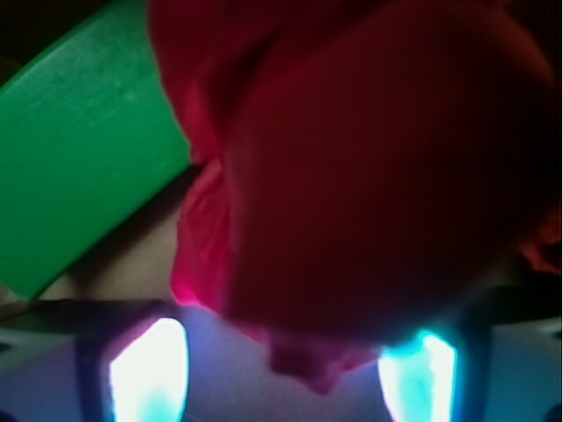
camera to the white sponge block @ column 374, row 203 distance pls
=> not in frame
